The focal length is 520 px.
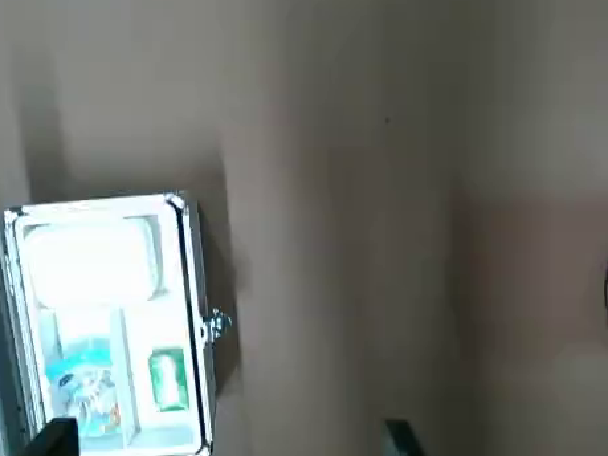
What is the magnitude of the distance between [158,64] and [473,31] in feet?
1.117

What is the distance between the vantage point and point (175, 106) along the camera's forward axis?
55.0 cm

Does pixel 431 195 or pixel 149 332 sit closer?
pixel 149 332

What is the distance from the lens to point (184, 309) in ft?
1.498

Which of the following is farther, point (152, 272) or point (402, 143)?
point (402, 143)

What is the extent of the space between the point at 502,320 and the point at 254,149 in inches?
13.89

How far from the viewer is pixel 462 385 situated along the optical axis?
62.5 centimetres

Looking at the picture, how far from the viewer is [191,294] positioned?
0.455m

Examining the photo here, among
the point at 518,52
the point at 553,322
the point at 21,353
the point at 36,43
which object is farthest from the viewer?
the point at 553,322

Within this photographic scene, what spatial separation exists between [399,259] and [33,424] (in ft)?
1.372

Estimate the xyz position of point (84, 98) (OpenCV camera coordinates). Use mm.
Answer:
(-234, -138, 537)

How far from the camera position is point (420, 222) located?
0.597 metres

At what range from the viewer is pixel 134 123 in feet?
1.792

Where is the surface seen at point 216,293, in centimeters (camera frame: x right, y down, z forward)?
(-10.0, 7.5, 57.6)

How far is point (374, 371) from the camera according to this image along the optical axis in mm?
609

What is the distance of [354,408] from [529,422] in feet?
0.723

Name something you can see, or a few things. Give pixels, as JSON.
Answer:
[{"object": "clear bag", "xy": [92, 393]}]

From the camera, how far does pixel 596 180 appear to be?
61.9cm
